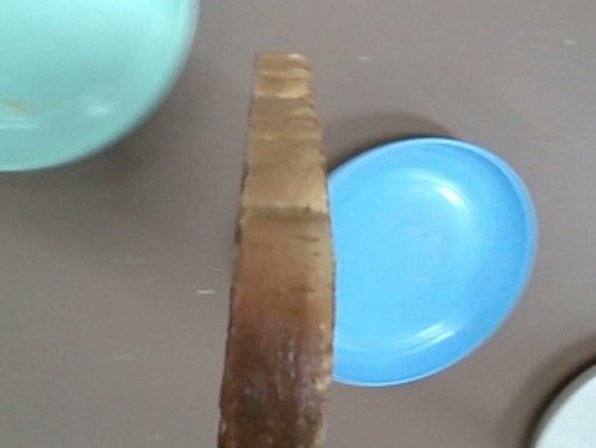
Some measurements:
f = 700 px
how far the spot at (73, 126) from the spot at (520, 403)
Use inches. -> 18.3 in.
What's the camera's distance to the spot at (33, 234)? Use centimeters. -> 43.2 cm.
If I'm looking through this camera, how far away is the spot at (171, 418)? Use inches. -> 20.8 in.
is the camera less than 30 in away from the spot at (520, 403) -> Yes.
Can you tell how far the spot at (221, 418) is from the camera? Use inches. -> 4.9 in.
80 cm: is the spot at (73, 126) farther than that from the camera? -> No.
